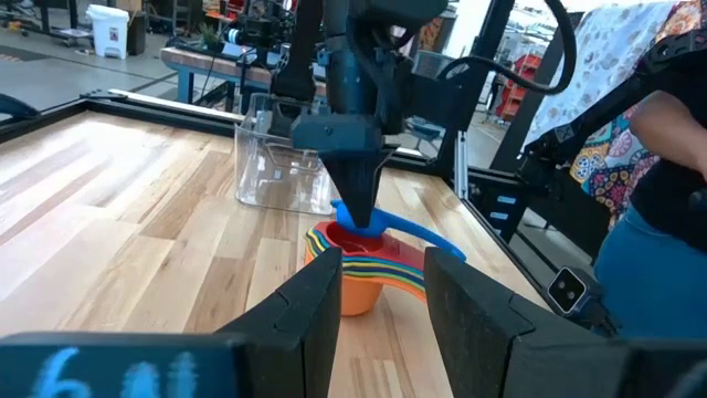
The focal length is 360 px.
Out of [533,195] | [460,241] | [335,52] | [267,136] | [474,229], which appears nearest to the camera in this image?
[335,52]

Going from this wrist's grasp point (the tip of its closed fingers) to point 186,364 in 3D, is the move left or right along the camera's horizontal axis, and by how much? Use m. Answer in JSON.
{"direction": "left", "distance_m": 0.027}

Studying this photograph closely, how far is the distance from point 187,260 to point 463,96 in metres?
0.60

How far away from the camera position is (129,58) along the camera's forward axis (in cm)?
514.4

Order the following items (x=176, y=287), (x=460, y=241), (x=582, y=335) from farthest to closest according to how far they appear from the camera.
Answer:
(x=460, y=241) → (x=176, y=287) → (x=582, y=335)

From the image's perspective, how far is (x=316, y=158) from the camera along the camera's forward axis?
0.48 meters

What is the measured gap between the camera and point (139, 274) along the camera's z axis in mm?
329

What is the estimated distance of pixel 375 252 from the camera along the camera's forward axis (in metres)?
0.33

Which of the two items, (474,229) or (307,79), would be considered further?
(307,79)

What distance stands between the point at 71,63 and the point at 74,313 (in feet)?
17.33

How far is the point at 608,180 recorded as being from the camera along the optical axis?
2.44 m

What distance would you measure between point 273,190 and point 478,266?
0.30 m

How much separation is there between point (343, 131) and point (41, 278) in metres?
0.29

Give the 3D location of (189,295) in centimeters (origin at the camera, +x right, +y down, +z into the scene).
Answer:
(-15.0, 8.5, 32.2)

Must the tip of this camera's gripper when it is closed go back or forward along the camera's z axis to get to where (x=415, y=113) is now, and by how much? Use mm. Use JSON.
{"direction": "forward", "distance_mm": 177}

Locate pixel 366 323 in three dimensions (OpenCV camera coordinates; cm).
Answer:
(1.0, 11.7, 34.5)

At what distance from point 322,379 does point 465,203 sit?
0.67 m

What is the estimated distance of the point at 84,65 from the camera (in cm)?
421.8

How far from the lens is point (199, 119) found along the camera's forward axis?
727mm

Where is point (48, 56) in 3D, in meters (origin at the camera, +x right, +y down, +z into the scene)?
(-3.624, -1.708, 4.171)

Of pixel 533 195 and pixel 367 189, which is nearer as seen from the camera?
pixel 367 189

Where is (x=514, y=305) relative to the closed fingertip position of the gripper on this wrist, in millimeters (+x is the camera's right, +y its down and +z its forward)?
(20, 1, -41)

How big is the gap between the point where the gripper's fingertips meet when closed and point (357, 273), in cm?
21.1

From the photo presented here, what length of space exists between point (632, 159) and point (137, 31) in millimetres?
6213

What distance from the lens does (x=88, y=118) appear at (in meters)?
0.63

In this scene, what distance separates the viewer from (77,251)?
338mm
